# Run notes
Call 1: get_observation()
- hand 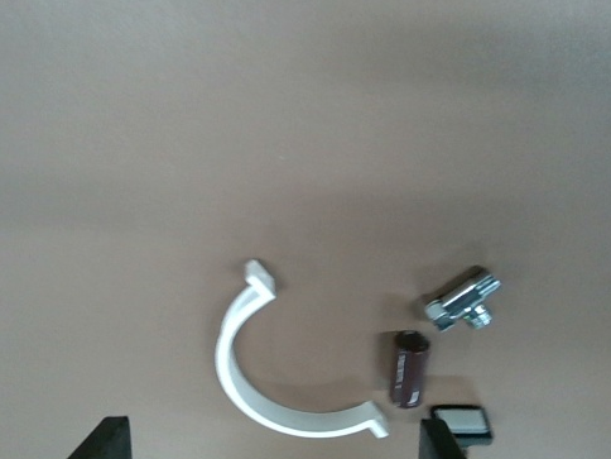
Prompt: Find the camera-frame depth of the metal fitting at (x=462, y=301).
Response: 377mm

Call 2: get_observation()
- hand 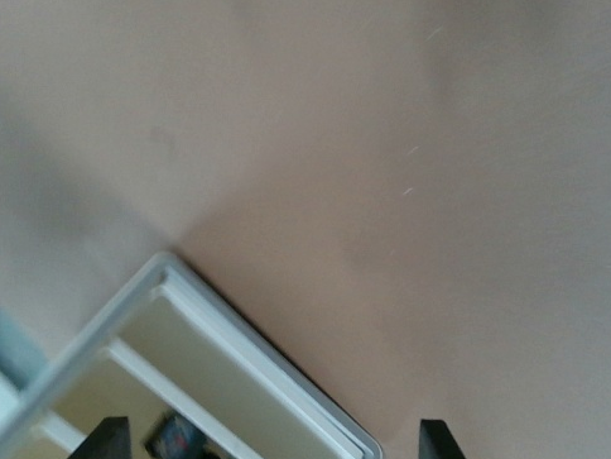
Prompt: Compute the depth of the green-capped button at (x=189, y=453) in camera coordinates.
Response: 391mm

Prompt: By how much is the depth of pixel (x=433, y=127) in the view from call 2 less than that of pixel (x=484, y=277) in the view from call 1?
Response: 129mm

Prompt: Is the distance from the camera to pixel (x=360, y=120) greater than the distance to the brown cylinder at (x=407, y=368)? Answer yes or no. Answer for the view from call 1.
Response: No

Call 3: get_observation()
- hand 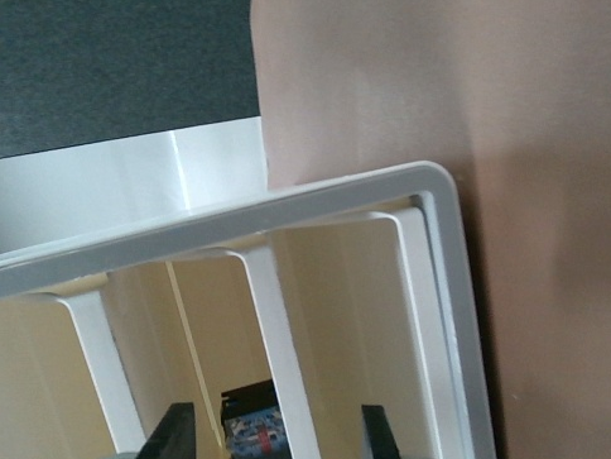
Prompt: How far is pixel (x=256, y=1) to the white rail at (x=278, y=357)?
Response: 439mm

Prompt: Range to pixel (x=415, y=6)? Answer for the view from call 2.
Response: 218mm

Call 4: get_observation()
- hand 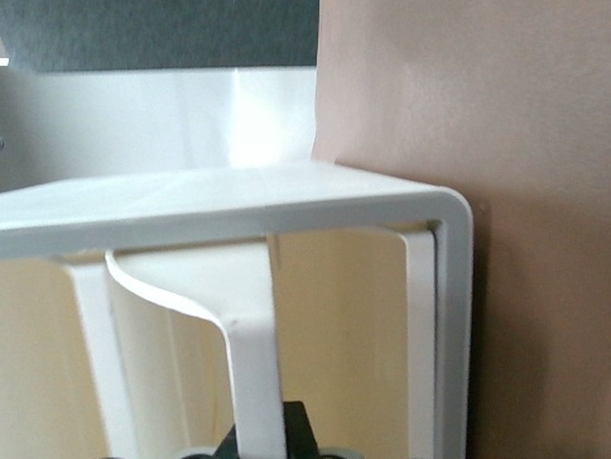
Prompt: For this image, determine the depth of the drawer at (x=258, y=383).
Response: 126mm

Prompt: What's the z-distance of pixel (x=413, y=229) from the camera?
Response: 207mm

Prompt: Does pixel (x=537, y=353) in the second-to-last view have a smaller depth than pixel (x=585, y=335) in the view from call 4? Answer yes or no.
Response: No

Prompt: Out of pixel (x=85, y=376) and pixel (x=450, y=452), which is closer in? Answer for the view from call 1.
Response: Pixel (x=450, y=452)

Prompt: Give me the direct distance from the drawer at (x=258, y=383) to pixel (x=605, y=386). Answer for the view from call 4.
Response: 100mm

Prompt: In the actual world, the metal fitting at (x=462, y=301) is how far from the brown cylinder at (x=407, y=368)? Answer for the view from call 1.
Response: 72mm

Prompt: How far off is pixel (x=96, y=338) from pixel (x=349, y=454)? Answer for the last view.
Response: 118mm

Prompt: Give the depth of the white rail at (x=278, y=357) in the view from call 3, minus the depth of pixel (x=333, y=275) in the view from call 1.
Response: -189mm

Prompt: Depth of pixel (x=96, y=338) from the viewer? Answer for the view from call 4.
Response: 193mm

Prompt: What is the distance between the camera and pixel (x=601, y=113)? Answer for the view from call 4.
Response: 137mm

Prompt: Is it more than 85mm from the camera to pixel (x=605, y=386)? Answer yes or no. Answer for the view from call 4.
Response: Yes

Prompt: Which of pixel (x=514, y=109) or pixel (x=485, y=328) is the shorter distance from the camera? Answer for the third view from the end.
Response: Pixel (x=514, y=109)

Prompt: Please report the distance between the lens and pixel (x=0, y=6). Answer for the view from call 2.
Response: 336mm

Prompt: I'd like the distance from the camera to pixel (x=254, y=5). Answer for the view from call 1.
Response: 313mm

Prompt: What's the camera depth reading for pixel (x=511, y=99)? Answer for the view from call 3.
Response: 175mm

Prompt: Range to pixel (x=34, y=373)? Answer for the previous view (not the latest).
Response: 235mm

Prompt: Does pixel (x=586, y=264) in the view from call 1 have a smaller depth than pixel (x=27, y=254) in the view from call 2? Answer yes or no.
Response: Yes

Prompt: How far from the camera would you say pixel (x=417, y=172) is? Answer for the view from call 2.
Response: 265mm

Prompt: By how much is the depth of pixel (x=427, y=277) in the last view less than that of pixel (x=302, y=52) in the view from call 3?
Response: 198mm

